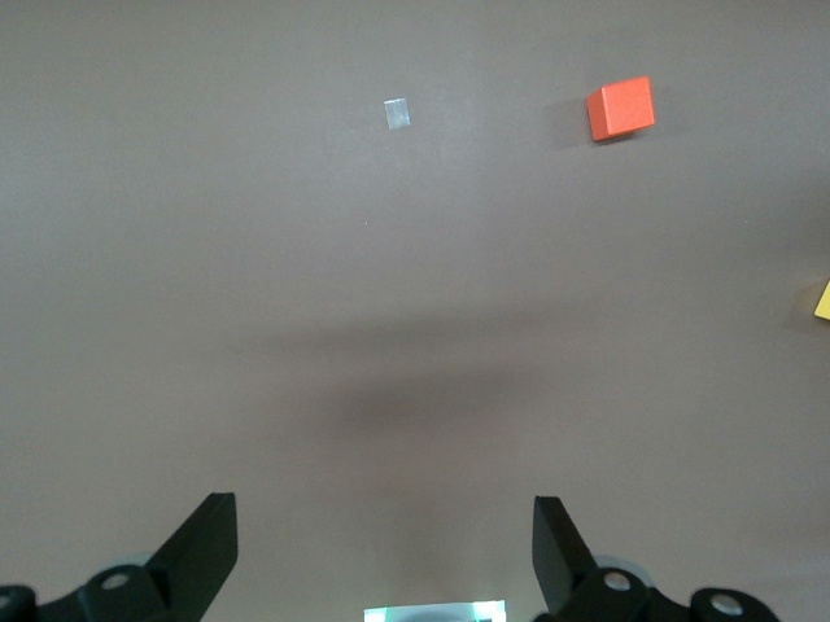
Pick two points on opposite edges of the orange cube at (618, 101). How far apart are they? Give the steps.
True size ≈ 5.2 cm
Edge pixels: (614, 83), (626, 134)
Size in the image = √((626 − 614)² + (134 − 83)²) = 52 px
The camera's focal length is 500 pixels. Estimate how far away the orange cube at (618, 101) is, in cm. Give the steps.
Distance = focal length × true size / size in the image = 500 × 5.2 / 52 = 50.0 cm
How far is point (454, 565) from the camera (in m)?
0.676
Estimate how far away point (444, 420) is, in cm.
63.3
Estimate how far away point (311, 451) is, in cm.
64.0
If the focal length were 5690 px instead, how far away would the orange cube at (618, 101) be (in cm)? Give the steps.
Distance = focal length × true size / size in the image = 5690 × 5.2 / 52 = 569.0 cm
